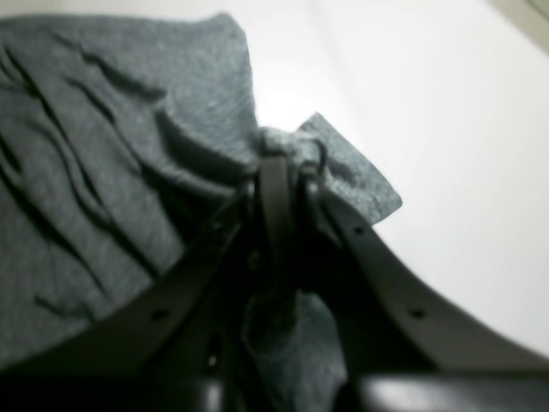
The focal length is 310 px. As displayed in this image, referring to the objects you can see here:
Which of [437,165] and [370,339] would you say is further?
[437,165]

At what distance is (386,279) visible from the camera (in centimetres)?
6.4

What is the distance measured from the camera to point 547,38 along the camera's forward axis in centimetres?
33.2

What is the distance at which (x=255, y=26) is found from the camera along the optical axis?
0.273 meters

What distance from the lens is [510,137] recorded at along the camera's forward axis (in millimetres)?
276

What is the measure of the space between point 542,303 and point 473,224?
0.245 feet

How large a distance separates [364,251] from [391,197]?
0.175 m

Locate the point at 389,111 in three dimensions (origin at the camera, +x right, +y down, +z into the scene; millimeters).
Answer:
(100, -81, 266)

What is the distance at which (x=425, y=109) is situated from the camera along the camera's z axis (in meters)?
0.273

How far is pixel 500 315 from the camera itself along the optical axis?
0.214 meters

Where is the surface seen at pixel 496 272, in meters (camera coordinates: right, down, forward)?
(0.167, 0.050, 0.227)

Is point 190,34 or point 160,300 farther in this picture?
point 190,34

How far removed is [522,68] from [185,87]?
0.335 m

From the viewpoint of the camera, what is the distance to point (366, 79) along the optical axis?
27.4 centimetres

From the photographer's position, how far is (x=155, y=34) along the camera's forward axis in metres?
0.250

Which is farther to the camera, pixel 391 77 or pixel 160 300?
pixel 391 77

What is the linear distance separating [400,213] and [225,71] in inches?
6.82

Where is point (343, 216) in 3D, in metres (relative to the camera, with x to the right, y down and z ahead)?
(0.020, 0.003, 0.088)

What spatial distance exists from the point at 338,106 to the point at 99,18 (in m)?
0.199

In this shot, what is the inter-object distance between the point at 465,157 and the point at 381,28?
0.147m

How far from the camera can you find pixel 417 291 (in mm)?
61
